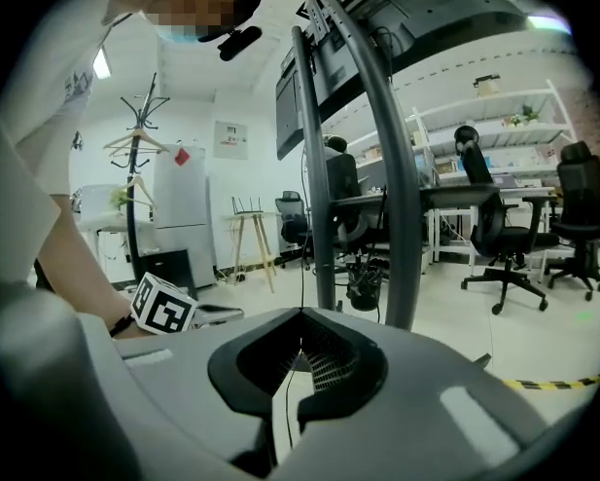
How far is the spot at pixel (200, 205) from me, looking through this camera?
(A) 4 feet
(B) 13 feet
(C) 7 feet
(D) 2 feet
A
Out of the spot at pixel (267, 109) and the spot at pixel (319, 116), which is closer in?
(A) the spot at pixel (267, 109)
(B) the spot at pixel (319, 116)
B
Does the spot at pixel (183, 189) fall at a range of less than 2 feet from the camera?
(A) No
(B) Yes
A
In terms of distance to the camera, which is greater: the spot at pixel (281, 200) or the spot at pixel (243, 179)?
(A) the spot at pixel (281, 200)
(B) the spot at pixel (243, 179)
A
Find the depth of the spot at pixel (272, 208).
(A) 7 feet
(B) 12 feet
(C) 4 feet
A
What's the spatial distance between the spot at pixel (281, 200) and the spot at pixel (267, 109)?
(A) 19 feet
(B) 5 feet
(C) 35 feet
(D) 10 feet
B
